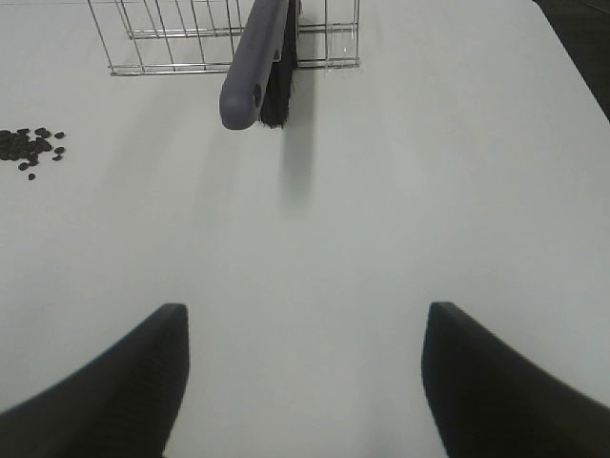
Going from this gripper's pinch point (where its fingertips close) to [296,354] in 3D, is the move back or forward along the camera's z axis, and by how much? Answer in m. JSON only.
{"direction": "forward", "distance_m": 0.226}

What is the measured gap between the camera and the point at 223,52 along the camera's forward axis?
0.595 metres

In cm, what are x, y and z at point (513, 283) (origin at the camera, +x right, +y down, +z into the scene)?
(16.3, 5.6, 37.6)

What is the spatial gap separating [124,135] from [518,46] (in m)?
0.465

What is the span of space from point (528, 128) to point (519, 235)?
13.9cm

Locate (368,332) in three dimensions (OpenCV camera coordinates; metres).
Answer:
(0.047, 0.089, 0.355)

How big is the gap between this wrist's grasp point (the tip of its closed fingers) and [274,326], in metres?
0.248

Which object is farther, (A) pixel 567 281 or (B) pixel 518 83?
(B) pixel 518 83

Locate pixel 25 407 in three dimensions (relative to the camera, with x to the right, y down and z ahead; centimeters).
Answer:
(-4.2, 2.9, 7.2)

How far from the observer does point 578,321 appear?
0.355m

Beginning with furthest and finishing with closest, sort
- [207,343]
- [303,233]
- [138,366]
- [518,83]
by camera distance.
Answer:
[518,83]
[303,233]
[207,343]
[138,366]

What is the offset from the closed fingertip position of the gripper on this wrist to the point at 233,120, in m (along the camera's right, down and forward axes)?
(-0.051, -0.096, 0.214)

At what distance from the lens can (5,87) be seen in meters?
0.560

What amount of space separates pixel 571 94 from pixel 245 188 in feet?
1.191

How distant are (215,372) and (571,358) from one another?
25.0 cm

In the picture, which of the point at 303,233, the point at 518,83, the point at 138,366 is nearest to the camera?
the point at 138,366

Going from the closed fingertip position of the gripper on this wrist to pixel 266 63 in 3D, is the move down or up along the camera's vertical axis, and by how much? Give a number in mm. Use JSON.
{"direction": "up", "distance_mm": 148}

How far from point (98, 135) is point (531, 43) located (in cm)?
50.8

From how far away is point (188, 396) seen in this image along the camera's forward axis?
1.085ft

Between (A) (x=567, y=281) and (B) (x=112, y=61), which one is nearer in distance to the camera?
(A) (x=567, y=281)

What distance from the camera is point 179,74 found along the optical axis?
567 millimetres

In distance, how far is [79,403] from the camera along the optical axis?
74 millimetres

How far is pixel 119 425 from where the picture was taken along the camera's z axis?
0.078 meters

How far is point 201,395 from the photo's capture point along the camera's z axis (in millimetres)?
331

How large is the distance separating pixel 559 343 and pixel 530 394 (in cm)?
31.2

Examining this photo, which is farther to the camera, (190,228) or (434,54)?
(434,54)

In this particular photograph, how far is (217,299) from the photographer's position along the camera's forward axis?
37.7 centimetres
